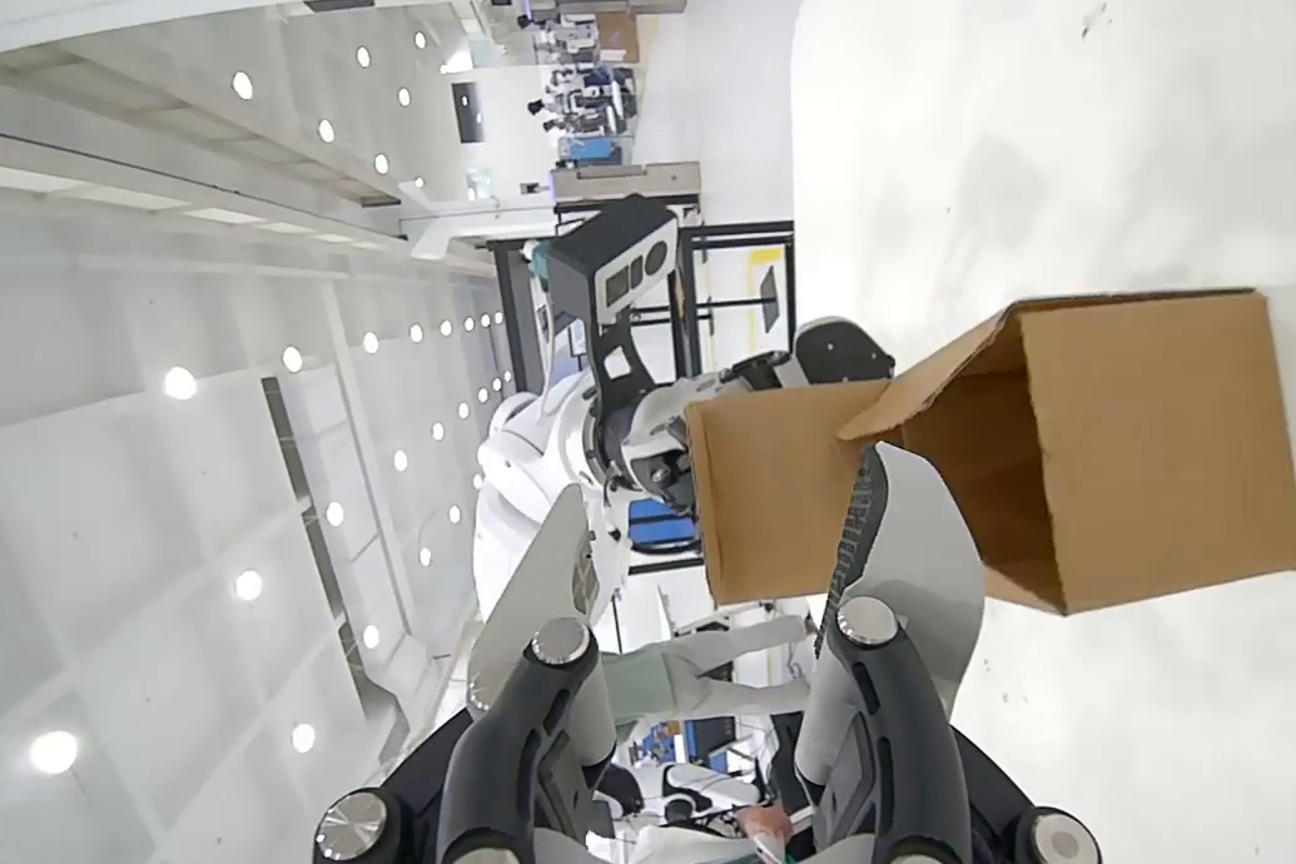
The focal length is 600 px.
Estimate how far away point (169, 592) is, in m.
3.98
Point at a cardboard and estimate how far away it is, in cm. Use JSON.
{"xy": [1108, 446], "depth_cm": 15.4}
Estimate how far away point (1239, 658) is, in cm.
18.2
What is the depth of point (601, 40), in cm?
426.4
